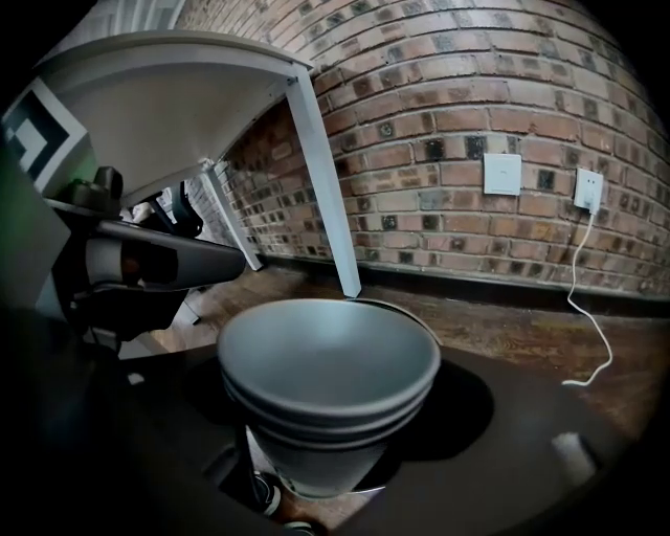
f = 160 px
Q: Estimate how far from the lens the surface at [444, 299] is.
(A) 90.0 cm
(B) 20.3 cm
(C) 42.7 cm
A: C
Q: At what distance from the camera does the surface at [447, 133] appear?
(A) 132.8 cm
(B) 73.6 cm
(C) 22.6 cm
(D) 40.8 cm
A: C
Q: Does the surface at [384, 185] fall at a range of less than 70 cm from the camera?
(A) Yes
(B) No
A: A
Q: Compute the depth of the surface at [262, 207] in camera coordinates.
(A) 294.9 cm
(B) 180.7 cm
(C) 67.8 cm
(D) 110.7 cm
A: C
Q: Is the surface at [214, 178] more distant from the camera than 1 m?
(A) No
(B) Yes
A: A
